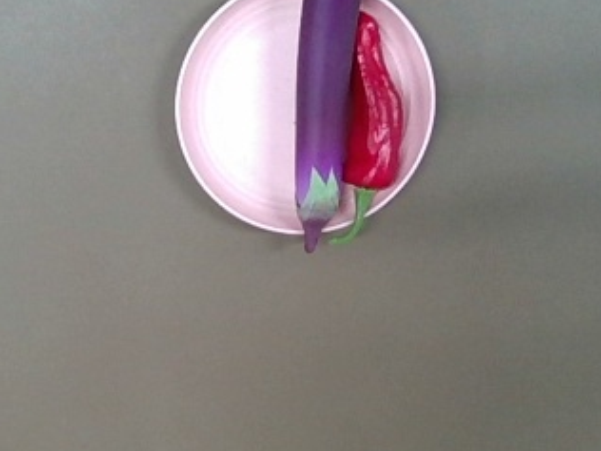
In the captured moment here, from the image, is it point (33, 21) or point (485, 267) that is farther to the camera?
point (485, 267)

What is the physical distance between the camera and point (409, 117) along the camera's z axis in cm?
59.1

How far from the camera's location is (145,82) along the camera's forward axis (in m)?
0.576

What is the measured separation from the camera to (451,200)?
0.630 meters

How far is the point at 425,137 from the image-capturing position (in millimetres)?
586

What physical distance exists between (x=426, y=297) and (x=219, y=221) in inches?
7.39

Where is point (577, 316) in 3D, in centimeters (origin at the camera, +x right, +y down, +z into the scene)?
(23.1, 7.7, 66.7)

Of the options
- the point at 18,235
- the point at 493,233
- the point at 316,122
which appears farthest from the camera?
the point at 493,233

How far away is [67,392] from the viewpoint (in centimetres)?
63.2

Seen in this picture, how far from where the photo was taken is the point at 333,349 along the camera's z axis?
65.0 cm

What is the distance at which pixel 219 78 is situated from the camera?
0.575 metres

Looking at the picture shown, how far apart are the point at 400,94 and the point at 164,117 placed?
0.185 m

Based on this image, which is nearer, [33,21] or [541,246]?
[33,21]

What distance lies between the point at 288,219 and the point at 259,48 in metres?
0.137

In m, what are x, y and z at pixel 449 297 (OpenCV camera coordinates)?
(0.124, 0.061, 0.650)

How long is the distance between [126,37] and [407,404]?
0.396 metres

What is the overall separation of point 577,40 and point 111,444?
0.515m

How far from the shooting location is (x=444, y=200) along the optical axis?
0.629 m

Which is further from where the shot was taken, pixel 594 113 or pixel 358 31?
pixel 594 113

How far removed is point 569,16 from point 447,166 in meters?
0.145

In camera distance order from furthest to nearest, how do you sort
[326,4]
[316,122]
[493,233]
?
[493,233] > [316,122] > [326,4]

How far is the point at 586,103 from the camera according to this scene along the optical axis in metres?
0.623

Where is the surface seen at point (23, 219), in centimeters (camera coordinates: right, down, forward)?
(-23.1, -0.5, 59.0)
